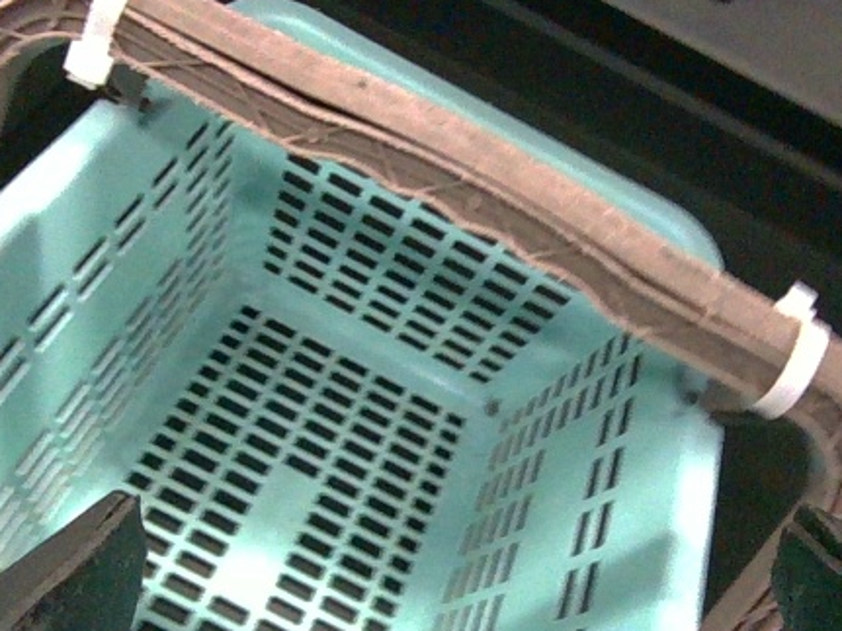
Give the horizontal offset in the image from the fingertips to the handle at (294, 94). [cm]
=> About 2.9 cm to the left, I think.
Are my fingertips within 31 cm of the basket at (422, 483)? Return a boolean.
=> false
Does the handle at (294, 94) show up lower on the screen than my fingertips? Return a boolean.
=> False.
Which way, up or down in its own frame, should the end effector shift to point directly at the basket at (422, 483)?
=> Move the gripper down.
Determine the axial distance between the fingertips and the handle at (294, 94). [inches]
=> Approximately 4.0 in.
